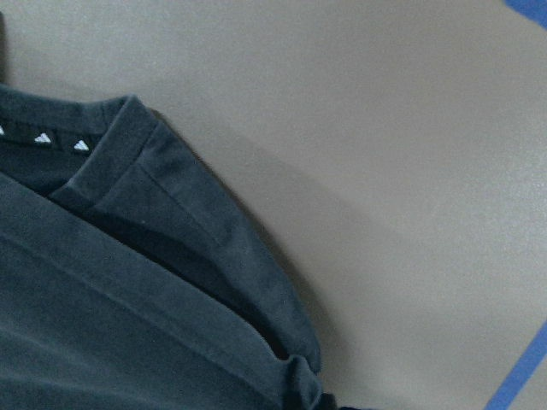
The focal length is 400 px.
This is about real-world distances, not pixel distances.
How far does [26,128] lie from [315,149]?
129 mm

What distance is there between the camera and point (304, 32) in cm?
17.2

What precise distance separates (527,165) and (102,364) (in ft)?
0.684

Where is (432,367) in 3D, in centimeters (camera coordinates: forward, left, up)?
(19.3, -7.7, -8.0)

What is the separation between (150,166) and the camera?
6.82 inches

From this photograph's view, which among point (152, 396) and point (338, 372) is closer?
point (152, 396)

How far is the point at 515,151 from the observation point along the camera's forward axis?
17.7 centimetres

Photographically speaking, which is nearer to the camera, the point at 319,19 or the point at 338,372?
the point at 319,19

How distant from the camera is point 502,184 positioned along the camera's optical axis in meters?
0.180

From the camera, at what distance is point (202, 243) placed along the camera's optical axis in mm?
176

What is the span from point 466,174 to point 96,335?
0.179m

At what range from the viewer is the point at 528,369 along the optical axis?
0.192m

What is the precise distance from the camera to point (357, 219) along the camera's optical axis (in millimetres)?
183

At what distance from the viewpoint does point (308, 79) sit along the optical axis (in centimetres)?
17.5

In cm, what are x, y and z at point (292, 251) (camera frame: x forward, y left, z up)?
(18.6, -0.9, -2.3)

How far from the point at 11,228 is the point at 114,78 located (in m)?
0.080

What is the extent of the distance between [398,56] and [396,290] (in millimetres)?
107

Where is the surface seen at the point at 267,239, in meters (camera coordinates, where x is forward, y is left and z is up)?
(0.186, 0.004, -0.017)

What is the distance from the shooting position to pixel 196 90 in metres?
0.177

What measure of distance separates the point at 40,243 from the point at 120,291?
0.041 m
